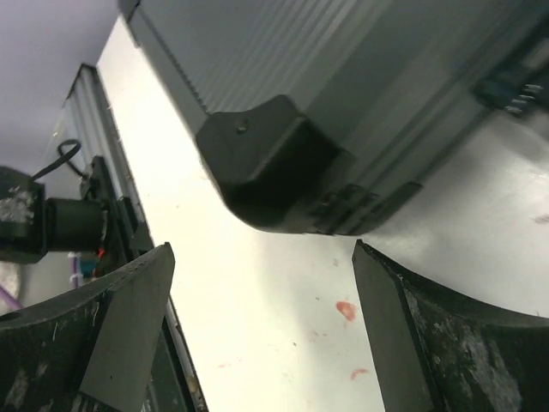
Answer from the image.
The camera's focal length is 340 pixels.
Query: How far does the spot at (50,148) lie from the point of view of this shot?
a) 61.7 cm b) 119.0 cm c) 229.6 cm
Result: a
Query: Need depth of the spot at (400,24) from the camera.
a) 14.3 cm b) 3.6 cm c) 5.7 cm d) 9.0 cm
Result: d
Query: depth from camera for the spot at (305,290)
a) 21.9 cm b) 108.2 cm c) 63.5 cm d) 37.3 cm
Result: a
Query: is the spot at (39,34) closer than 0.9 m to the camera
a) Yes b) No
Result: a
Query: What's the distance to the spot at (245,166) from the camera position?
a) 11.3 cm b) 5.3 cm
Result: a
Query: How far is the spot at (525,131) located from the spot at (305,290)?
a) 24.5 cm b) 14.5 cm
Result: b
